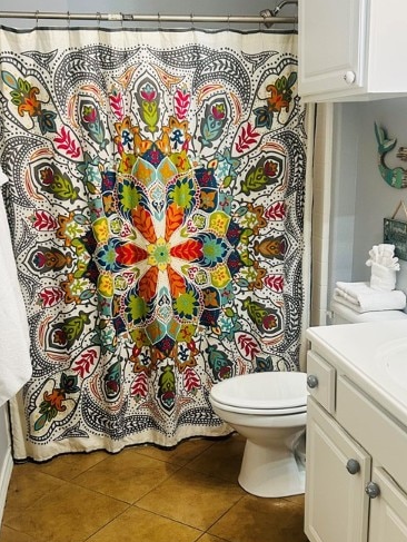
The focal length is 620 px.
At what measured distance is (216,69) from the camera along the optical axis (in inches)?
101

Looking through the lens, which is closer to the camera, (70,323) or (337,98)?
(337,98)

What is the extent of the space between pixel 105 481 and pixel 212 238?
3.64 ft

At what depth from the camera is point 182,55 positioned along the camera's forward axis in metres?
2.53

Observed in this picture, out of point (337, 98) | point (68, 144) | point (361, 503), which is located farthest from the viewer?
point (68, 144)

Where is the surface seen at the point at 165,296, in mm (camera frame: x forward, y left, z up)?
(2680, 164, -111)

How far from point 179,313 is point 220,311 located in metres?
0.18

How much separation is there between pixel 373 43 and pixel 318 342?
33.5 inches

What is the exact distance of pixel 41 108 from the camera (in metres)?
2.48

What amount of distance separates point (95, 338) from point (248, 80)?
4.11 ft

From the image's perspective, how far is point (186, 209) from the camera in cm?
263

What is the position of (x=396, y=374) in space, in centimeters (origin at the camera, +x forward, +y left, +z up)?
(153, -48, -26)

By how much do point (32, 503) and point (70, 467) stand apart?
0.92 ft

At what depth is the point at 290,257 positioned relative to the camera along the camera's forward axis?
275cm

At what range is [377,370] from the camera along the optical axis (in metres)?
1.49

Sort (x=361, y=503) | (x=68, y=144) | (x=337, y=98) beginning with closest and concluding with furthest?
(x=361, y=503) → (x=337, y=98) → (x=68, y=144)

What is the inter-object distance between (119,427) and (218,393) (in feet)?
2.00

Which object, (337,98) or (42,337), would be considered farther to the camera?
(42,337)

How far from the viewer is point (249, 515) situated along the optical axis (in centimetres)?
228

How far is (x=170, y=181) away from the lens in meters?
2.60

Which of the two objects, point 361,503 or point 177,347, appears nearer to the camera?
point 361,503

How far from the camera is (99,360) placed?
106 inches

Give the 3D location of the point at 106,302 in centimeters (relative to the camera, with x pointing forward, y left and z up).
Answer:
(263, 41, -13)
